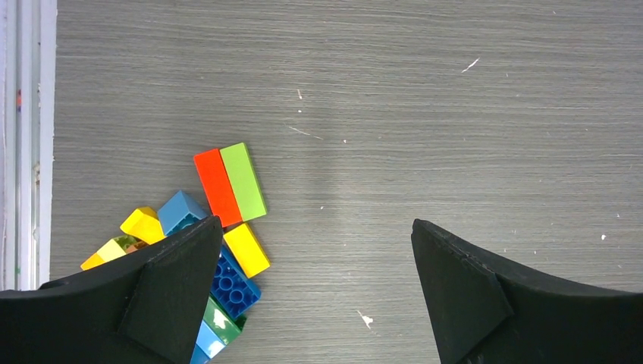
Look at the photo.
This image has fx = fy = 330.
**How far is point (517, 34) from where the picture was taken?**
353 millimeters

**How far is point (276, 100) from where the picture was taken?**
336 millimeters

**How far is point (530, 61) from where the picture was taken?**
354 millimeters

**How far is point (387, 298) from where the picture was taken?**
343 millimeters

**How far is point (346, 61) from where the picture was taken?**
341 millimeters

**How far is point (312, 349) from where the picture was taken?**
338 millimeters

